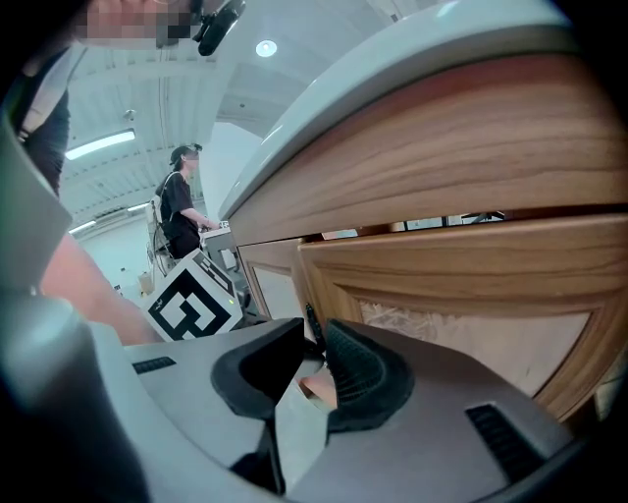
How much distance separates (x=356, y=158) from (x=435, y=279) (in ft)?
0.291

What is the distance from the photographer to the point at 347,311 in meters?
0.132

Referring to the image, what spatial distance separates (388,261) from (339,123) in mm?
100

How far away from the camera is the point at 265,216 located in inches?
7.74

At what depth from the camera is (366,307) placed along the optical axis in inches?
4.64

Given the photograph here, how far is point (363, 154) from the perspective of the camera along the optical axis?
0.273 ft

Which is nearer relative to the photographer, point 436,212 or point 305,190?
point 436,212

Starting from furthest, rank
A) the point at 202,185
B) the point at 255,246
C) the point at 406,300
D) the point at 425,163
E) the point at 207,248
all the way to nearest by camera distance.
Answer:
the point at 202,185 → the point at 207,248 → the point at 255,246 → the point at 406,300 → the point at 425,163

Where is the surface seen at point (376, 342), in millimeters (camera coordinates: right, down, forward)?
(32, 51, 67)

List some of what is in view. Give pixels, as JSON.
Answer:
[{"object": "person", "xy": [181, 212]}]

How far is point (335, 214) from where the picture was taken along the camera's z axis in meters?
0.115

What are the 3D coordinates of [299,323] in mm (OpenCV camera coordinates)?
(-11, 55, 96)

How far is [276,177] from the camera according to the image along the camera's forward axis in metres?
0.153

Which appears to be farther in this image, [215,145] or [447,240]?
[215,145]

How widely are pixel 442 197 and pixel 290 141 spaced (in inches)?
4.38

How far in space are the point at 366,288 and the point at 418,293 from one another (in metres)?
0.039

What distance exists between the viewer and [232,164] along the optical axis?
296.8 centimetres

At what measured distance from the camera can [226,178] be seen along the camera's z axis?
2825mm
